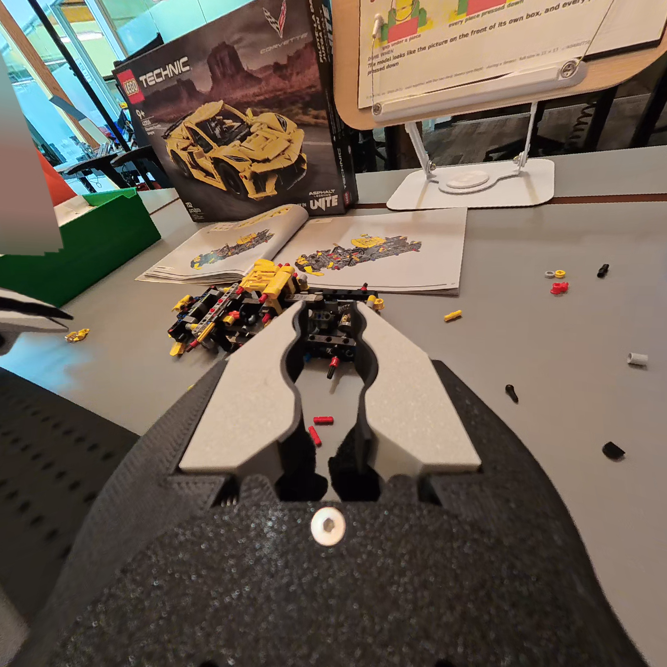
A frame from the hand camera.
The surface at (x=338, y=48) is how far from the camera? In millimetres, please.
Looks like 364 millimetres.
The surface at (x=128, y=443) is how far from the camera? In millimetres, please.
Looks like 225 millimetres.
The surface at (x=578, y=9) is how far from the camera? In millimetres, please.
Looks like 252 millimetres.
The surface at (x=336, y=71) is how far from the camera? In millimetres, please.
Looks like 376 millimetres.
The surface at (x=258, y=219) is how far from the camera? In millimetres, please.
Looks like 519 millimetres.
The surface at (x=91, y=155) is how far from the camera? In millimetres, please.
Looks like 3038 millimetres.
